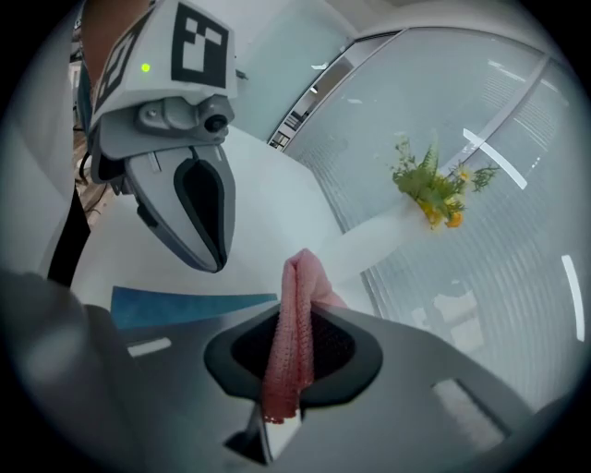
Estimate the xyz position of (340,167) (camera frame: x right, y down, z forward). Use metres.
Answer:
(0.217, -0.349, 0.672)

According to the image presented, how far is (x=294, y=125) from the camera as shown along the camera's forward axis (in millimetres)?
1767

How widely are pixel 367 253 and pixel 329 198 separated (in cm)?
48.4

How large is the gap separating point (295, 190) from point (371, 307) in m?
0.484

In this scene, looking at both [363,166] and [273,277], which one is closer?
[273,277]

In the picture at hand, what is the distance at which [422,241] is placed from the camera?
0.331 meters

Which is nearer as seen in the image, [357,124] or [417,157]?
[417,157]

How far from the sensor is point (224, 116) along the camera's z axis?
7.4 centimetres

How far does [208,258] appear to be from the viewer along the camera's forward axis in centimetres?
9.2

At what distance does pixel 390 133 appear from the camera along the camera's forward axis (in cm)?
46.6

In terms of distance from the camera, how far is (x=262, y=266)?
0.245m

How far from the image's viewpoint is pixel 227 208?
0.375 feet

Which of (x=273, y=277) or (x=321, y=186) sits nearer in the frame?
(x=273, y=277)

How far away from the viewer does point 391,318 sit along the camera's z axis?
0.339 meters

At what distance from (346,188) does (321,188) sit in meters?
0.163

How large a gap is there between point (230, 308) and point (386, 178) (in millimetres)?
615

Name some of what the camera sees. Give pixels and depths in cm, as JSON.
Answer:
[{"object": "cloth", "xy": [294, 323], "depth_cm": 8.5}, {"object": "notebook", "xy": [186, 305], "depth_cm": 13.2}]

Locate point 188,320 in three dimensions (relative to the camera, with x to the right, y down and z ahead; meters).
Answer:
(-0.129, 0.100, 0.123)
